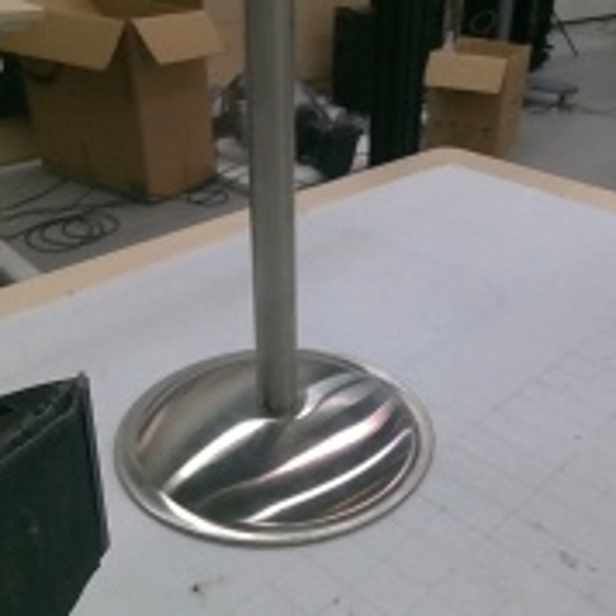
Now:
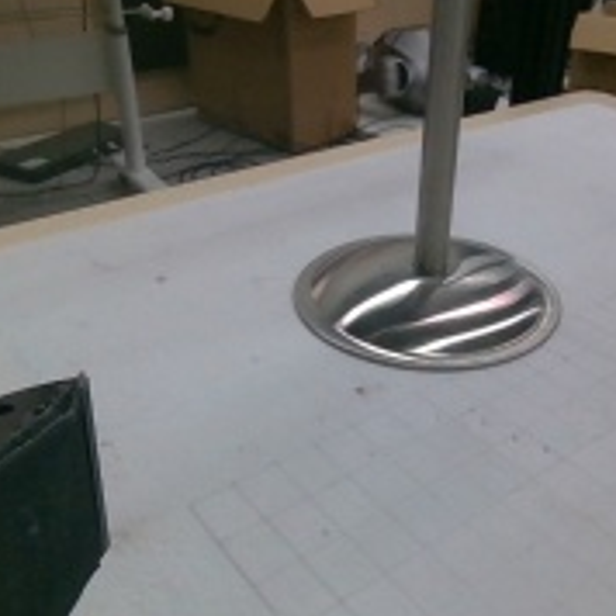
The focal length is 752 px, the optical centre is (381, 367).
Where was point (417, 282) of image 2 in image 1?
[260, 423]
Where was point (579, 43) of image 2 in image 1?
[433, 80]
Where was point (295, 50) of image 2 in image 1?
[144, 97]
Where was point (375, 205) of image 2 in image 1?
[218, 311]
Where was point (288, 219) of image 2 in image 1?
[112, 339]
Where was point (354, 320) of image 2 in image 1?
[186, 483]
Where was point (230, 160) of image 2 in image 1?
[81, 215]
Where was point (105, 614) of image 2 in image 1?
out of view
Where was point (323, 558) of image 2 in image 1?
out of view
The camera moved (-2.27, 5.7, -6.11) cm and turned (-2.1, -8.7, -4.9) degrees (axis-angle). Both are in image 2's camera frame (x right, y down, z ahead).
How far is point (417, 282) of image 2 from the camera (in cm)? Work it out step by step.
Same point in image 1: (260, 423)
Lens distortion: small
Without the rotation = (260, 423) rotated by (2.1, 8.7, 4.9) degrees = (372, 389)
Shift in y = 389 - 282 = 107 px
Pixels from centre = 389 - 367 = 22 px
Depth = (focal length * move down - pixels from centre * move ahead) / shift = (752 * 5.7 - 22 * (-6.11)) / 107 = (4286.4 - (-134.42)) / 107 = 4420.82 / 107 = 41.3 cm
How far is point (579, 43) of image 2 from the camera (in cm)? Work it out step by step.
Same point in image 1: (433, 80)
Lens distortion: small
Without the rotation = (433, 80) rotated by (2.1, 8.7, 4.9) degrees = (578, 51)
Shift in y = 51 - 43 = 8 px, too small to triangulate
Depth ~ 258.1 cm
